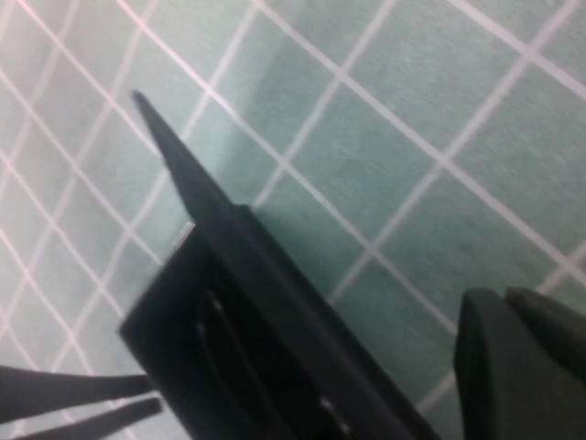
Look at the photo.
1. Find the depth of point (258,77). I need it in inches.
About 8.5 inches.
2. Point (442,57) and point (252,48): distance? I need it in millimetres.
About 77 millimetres.
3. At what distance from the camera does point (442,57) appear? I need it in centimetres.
About 17.6 centimetres.
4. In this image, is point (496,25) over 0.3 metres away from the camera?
No.
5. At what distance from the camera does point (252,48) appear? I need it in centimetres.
About 21.7 centimetres.
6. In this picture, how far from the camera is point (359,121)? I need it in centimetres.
About 19.3 centimetres.
